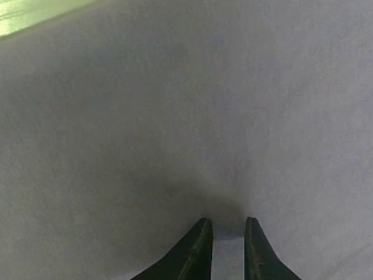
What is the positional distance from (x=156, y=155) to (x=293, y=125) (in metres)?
0.043

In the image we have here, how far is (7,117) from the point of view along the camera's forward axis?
12.5 cm

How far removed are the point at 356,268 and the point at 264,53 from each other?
94mm

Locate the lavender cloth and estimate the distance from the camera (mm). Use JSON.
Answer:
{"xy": [340, 62], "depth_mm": 141}

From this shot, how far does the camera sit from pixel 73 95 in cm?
12.7

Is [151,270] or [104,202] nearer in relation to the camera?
[151,270]

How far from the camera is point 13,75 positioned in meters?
0.123

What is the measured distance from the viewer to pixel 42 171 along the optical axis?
5.21 inches

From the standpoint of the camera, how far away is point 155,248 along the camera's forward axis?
14.9 centimetres

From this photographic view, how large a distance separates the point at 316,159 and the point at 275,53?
39mm

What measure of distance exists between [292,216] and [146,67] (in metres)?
0.071

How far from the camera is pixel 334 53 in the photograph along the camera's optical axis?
0.457 feet

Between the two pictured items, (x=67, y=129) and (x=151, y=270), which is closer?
(x=151, y=270)

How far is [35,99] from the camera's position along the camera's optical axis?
0.125m

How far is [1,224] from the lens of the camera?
0.135 metres

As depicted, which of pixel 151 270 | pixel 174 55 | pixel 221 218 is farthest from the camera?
pixel 221 218

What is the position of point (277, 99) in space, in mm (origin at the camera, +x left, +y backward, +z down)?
(-27, -140, -12)

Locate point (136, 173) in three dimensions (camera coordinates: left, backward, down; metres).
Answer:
(0.014, -0.139, 0.010)
